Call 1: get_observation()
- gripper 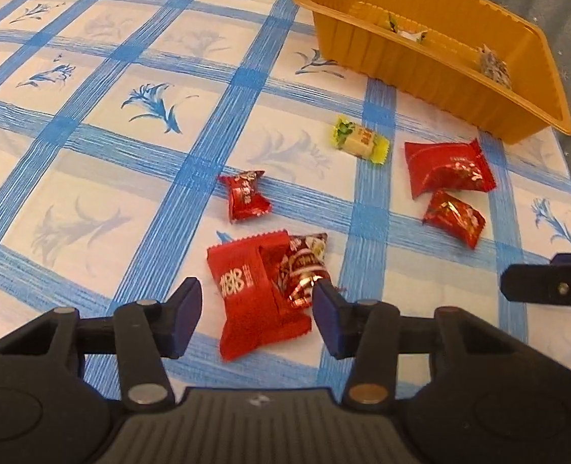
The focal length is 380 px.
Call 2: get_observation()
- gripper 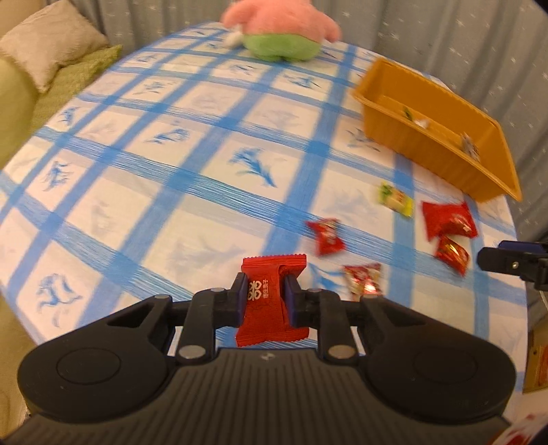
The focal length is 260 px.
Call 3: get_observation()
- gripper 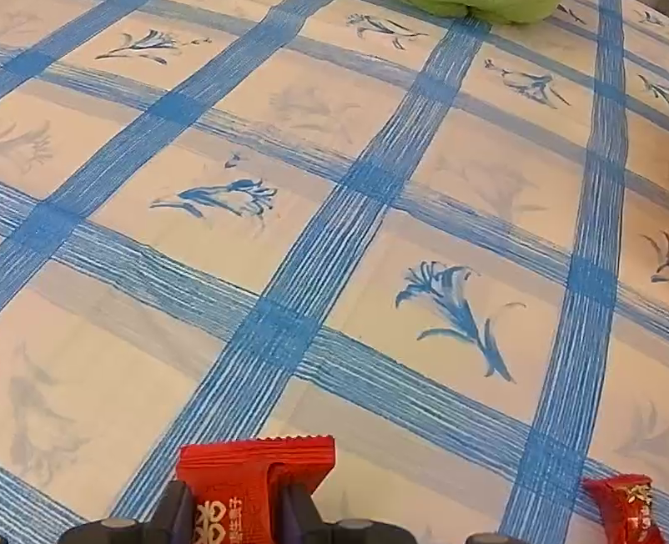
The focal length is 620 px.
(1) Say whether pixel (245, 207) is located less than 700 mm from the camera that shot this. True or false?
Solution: true
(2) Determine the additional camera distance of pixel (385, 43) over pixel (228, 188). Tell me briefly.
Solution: Roughly 124 mm.
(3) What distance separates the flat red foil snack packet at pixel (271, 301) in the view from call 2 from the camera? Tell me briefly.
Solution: 139 mm from the camera.
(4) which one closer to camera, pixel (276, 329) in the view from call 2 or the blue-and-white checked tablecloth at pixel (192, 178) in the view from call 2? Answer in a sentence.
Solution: Pixel (276, 329) in the view from call 2 is closer.
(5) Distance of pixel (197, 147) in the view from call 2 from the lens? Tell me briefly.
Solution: Roughly 288 mm.
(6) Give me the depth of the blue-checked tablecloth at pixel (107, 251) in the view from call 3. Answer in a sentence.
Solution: I'd say 257 mm.
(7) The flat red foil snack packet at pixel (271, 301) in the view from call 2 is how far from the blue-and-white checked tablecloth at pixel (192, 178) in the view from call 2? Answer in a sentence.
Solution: My estimate is 170 mm.
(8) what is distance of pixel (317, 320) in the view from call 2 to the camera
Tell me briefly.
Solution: Approximately 93 mm.
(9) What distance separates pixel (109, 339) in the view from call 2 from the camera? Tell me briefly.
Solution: 58 mm from the camera.
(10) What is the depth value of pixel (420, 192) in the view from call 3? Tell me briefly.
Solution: Somewhere near 318 mm.
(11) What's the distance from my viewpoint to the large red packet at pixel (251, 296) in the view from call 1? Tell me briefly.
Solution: Approximately 183 mm.
